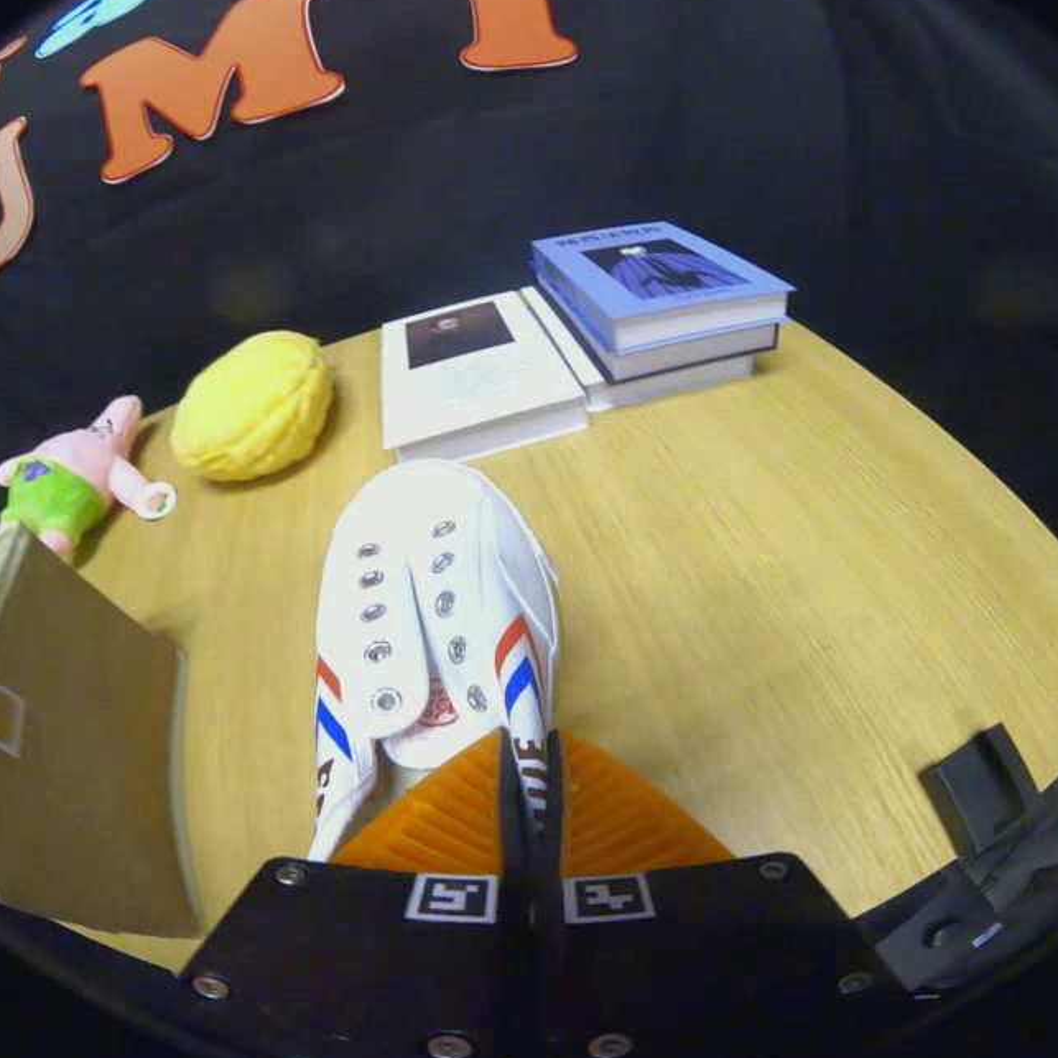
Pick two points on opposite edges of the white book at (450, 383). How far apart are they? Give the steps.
Physical size ~ 16.3 cm
Edge pixels: (382, 402), (560, 355)
Apparent size = sqrt((560 - 382)**2 + (402 - 355)**2) = 184 px
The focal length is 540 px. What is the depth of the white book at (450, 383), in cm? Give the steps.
Depth = focal length * physical size / apparent size = 540 * 16.3 / 184 = 47.8 cm
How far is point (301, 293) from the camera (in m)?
0.65
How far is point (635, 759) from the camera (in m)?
0.24
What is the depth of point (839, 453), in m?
0.36
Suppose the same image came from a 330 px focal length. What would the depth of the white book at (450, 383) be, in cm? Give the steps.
Depth = focal length * physical size / apparent size = 330 * 16.3 / 184 = 29.2 cm
